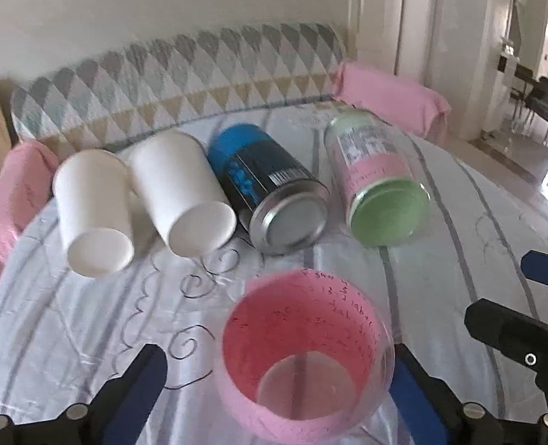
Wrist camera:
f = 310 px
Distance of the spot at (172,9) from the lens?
Looks like 42.7 inches.
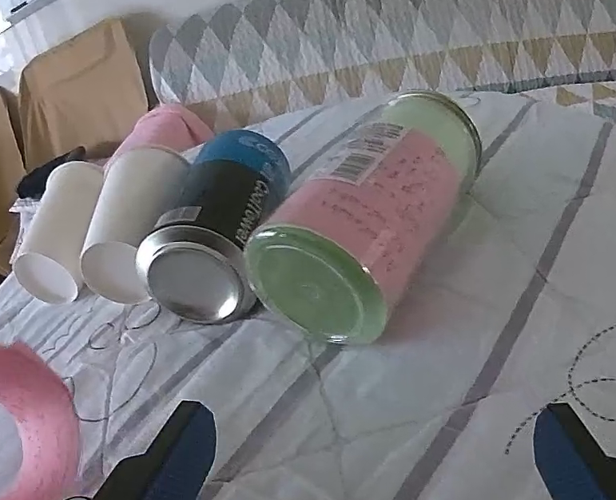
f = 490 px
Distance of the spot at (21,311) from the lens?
Looks like 12.8 inches.
